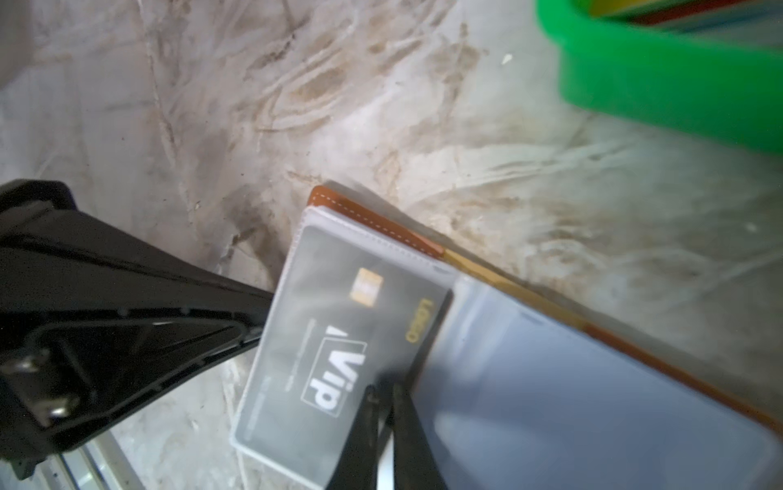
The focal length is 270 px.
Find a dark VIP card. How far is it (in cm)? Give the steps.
Position in the image: (346, 334)
Endpoints: (282, 467), (378, 257)
Span in the image = √((378 − 282)² + (467 − 257)²) = 231 px
Real span ≈ 8.8 cm
Distance = focal length × real span ÷ span in the image = 270 × 8.8 ÷ 231 = 10.3 cm
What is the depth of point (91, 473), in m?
0.184
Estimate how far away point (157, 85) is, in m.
0.159
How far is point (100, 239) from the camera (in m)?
0.091
